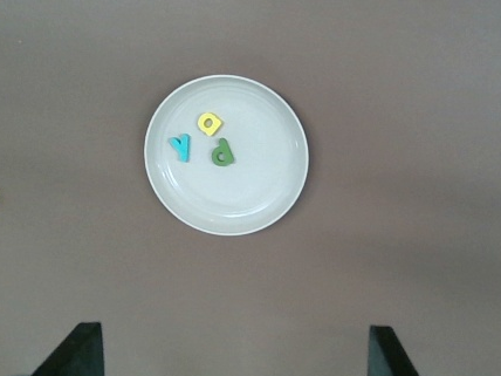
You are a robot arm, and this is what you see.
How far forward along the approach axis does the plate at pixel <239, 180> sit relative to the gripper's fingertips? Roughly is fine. 16 inches.
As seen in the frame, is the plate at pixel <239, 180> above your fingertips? Yes.
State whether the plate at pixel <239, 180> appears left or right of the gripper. Left.
